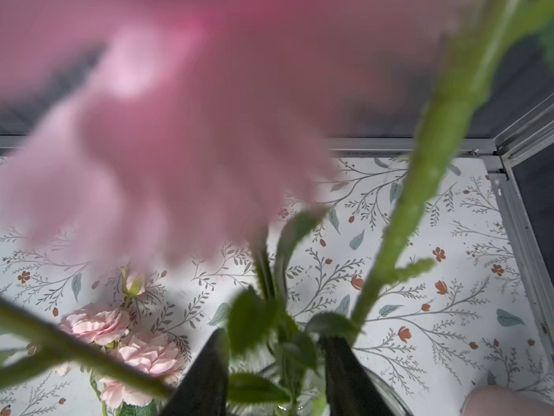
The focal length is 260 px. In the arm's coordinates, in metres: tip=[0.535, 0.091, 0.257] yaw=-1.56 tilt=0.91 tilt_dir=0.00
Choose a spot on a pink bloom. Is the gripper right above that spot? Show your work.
Pink bloom: pixel (150, 352)
Spot straight below the gripper: (276, 335)
Gap right in the image: about -0.122 m
Gap up in the image: about -0.014 m
Image right, in the arm's axes = (cos(yaw), sin(yaw)) = (cos(-1.56), sin(-1.56)) = (0.011, -1.000)
Image up, in the arm's axes = (-sin(yaw), cos(yaw)) = (1.000, 0.011)
Move = gap right * image right + gap up * image up = -0.122 * (0.011, -1.000) + (-0.014) * (1.000, 0.011) = (-0.015, 0.122) m
Target = tip + move = (0.535, 0.091) + (-0.015, 0.122) = (0.520, 0.213) m
Distance to move = sqrt((-0.015)^2 + 0.122^2) = 0.123 m
Lined up (within 0.02 m)? 0.123 >= 0.02, so no
